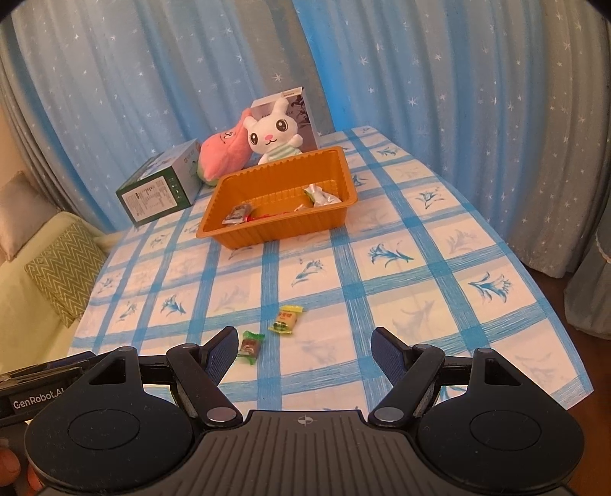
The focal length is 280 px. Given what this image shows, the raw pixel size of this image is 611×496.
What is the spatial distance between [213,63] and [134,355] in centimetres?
99.6

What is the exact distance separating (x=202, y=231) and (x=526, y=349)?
0.494 meters

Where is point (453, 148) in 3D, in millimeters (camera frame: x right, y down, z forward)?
(478, -373, 776)

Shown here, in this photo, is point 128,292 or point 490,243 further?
point 128,292

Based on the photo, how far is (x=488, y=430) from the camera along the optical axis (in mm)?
45

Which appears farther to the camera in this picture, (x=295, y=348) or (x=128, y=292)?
(x=128, y=292)

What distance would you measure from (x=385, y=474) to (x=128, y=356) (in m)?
0.079

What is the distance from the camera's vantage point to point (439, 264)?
1.172 ft

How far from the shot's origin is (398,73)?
680 millimetres

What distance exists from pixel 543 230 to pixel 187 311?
1.368m

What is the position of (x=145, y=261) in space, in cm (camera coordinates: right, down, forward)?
(-35.9, -0.6, 57.0)

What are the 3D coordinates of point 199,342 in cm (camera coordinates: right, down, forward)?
(-14.8, 11.1, 37.2)

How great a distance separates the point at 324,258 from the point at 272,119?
1.229 feet

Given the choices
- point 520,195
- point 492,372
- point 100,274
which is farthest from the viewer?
point 520,195

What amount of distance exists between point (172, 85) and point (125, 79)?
201mm

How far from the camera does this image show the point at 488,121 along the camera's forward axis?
72.3 cm

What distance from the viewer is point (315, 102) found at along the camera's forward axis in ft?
2.588

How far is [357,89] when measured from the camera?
764 millimetres

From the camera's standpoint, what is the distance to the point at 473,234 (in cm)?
37.6

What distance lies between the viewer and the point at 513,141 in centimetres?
74.0

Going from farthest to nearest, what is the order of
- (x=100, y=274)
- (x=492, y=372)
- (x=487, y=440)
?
(x=100, y=274), (x=492, y=372), (x=487, y=440)

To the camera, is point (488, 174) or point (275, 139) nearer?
point (275, 139)

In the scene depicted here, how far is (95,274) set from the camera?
1.107m
